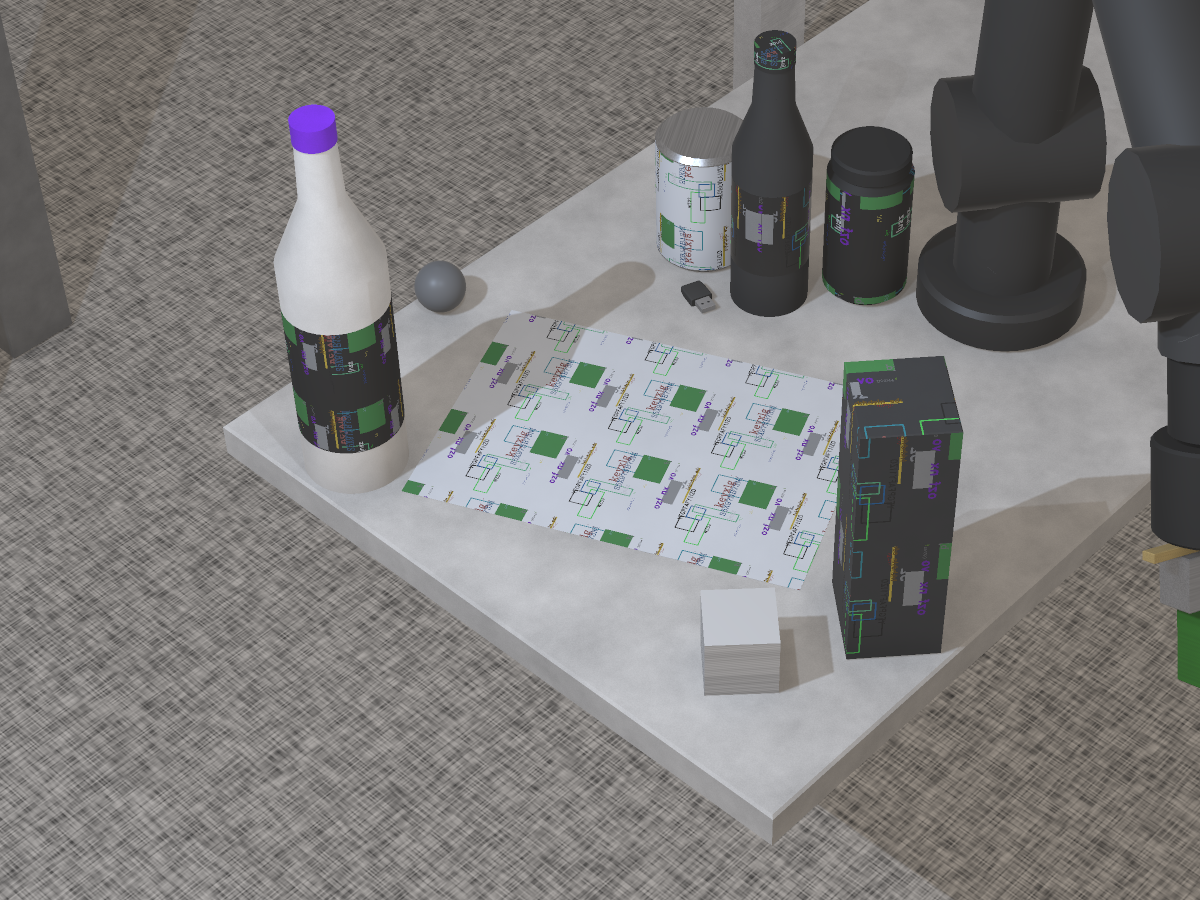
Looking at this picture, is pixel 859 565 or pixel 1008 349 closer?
pixel 859 565

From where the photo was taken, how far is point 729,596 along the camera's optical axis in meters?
1.605

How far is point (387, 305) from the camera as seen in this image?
5.469ft

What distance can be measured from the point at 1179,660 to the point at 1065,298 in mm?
469

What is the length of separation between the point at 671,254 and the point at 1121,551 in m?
1.072

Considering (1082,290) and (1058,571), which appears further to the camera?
(1082,290)

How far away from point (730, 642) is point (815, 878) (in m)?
0.971

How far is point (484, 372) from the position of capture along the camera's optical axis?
6.046 feet

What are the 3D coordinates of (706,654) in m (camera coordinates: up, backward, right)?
(-0.132, -1.580, 0.069)

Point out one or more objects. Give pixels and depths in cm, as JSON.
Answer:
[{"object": "block", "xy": [739, 641], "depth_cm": 157.6}]

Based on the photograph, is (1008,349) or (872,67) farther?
(872,67)

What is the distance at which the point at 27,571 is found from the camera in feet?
9.279

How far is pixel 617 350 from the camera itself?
6.091 feet

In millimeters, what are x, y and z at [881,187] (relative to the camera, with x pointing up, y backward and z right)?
(193, -1807, 207)

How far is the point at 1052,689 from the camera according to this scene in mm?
2658

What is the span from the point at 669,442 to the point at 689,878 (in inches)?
32.86

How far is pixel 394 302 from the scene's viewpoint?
10.357ft

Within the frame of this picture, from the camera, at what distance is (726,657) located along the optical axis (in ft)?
5.191
